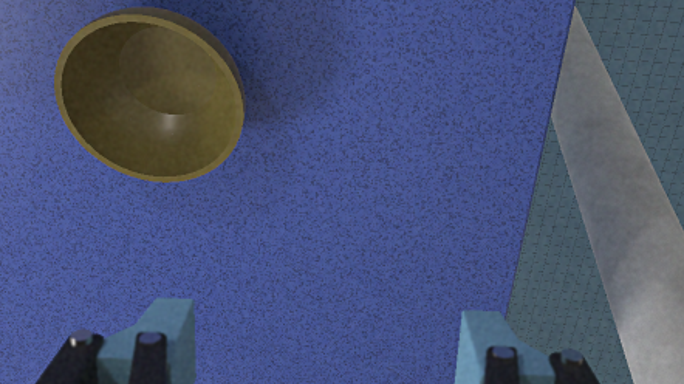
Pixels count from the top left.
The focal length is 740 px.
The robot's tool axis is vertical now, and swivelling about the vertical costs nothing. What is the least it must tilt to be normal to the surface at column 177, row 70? 0 degrees
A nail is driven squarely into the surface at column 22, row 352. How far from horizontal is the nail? 90 degrees
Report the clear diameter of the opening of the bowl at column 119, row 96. 0.099 metres
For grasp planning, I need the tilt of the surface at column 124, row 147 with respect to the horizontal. 73 degrees
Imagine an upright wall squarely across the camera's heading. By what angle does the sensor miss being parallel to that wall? 54 degrees
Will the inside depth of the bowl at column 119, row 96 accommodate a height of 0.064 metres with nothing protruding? no
